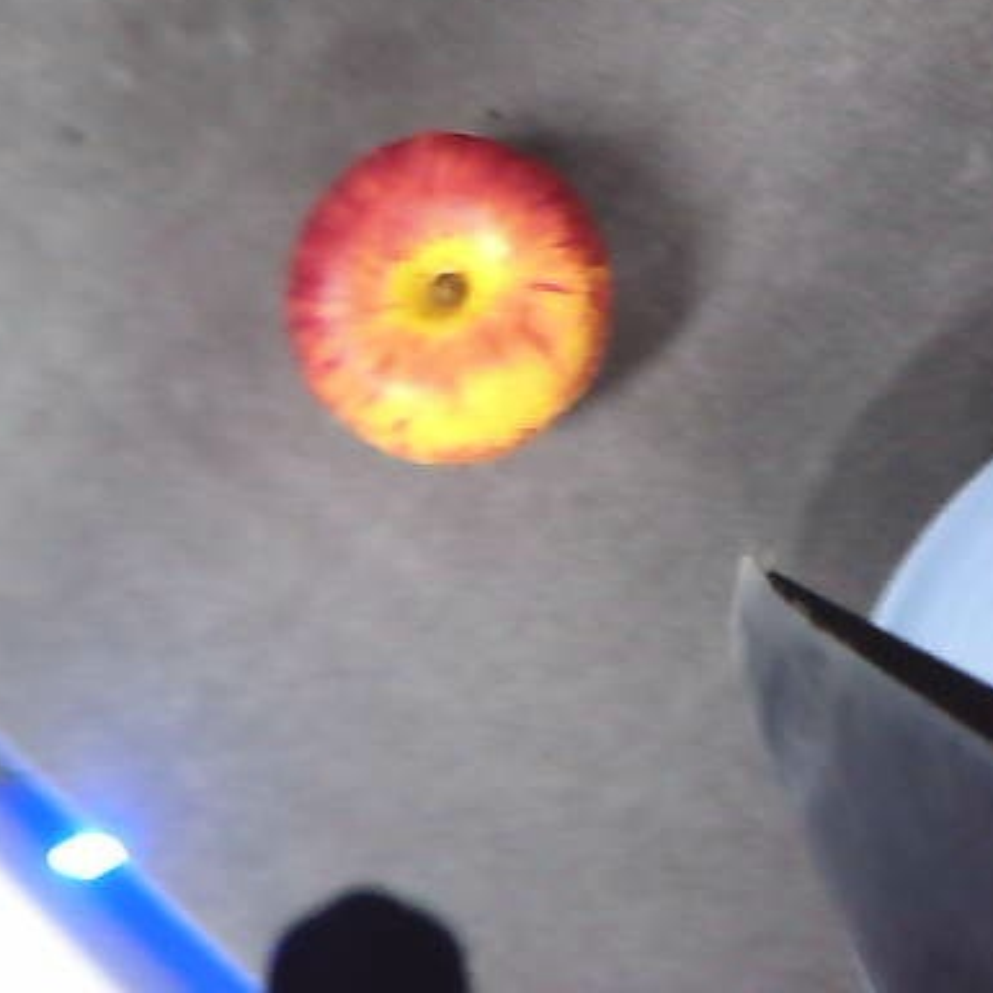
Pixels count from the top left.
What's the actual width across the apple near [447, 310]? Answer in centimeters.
Looks like 6.8 centimeters.
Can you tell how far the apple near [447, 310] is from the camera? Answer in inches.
About 9.5 inches.
